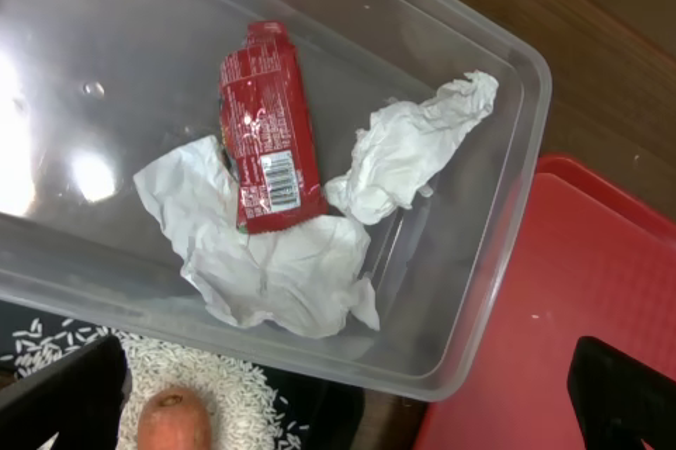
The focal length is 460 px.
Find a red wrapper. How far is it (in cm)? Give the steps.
Pixel: (264, 118)
Edges: (246, 37), (284, 228)
Span in pixels = √((284 − 246)² + (228 − 37)²) = 195 px
Real span ≈ 11.2 cm
Depth = focal length × real span ÷ span in pixels = 460 × 11.2 ÷ 195 = 26.4 cm
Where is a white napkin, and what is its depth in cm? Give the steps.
Pixel: (277, 276)
Edges: (133, 178), (379, 326)
Span in pixels = √((379 − 133)² + (326 − 178)²) = 287 px
Real span ≈ 16.5 cm
Depth = focal length × real span ÷ span in pixels = 460 × 16.5 ÷ 287 = 26.4 cm
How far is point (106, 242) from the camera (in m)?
0.253
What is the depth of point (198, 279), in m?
0.233
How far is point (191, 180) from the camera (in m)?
0.252
